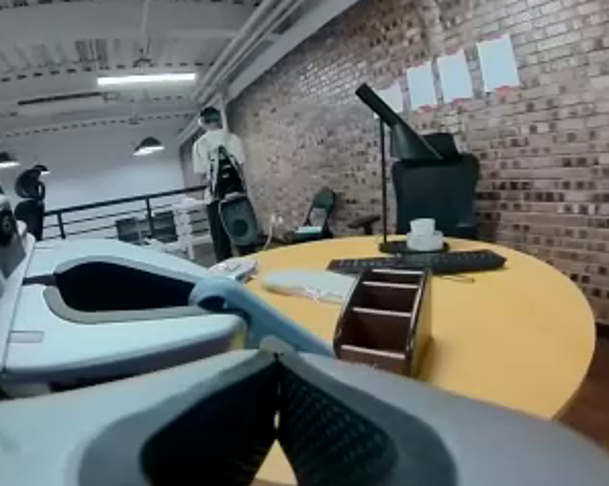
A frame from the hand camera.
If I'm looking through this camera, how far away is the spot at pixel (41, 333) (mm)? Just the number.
90
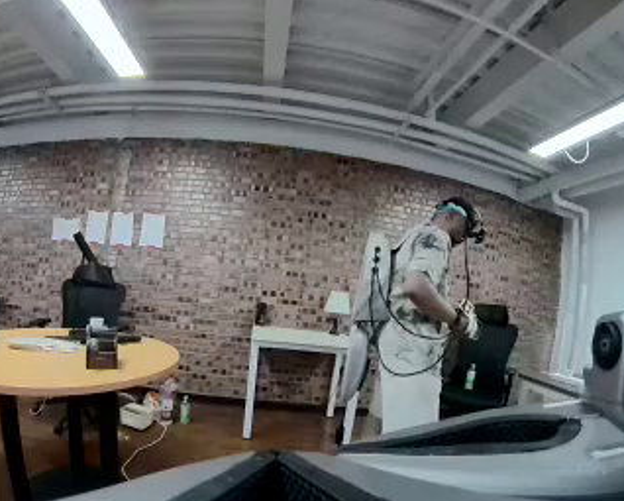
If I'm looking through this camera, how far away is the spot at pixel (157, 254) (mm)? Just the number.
2391
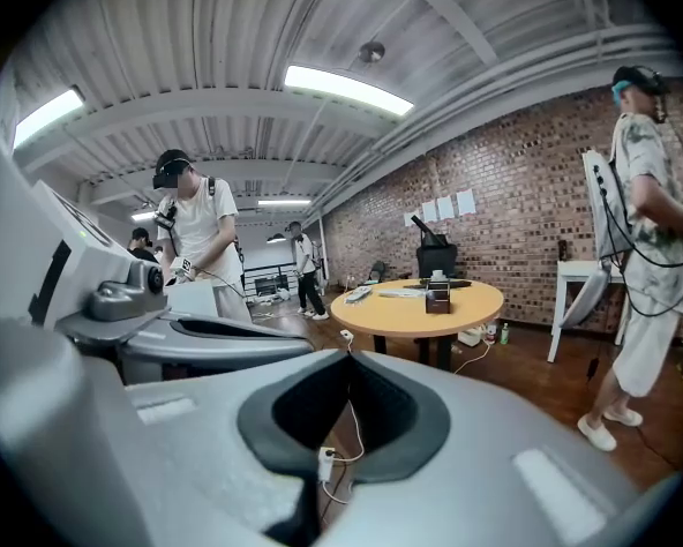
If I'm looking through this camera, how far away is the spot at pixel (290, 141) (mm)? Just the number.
2377
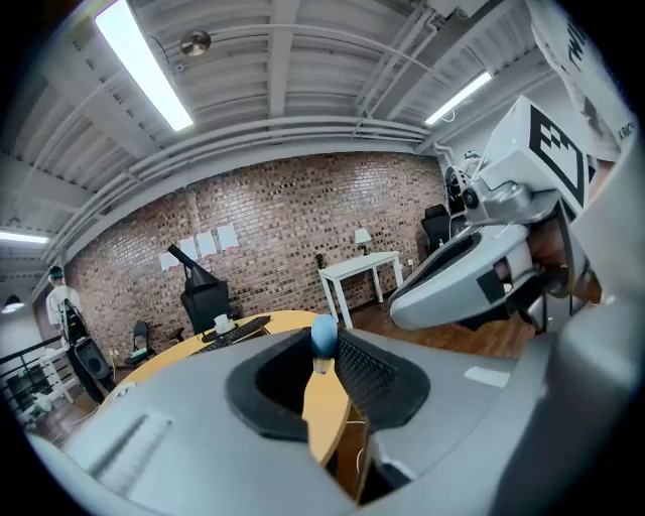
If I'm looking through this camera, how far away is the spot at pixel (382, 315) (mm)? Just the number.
1784
